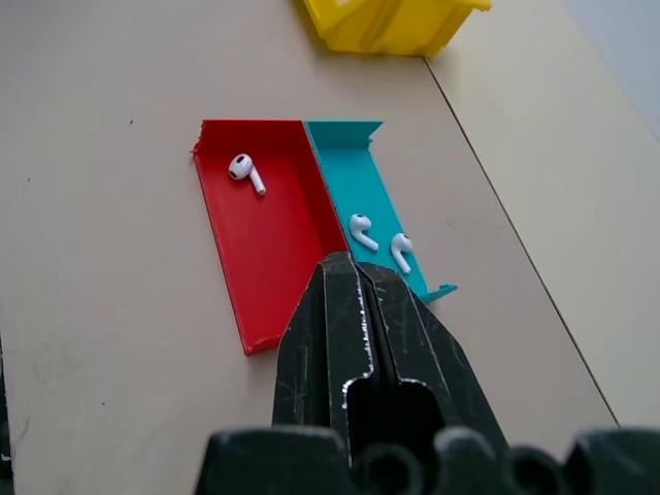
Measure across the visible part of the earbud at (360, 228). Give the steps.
Real span ≈ 2.6 cm
Endpoints: (355, 213), (367, 248)
Apparent span = √((367 - 355)² + (248 - 213)²) = 37 px
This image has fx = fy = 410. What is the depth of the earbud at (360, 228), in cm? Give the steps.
Distance = focal length · real span / apparent span = 410 · 2.6 / 37 = 28.8 cm
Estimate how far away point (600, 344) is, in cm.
35.6
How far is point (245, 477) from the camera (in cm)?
4.5
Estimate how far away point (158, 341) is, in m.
0.223
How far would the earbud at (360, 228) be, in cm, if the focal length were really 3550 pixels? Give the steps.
Distance = focal length · real span / apparent span = 3550 · 2.6 / 37 = 249.5 cm
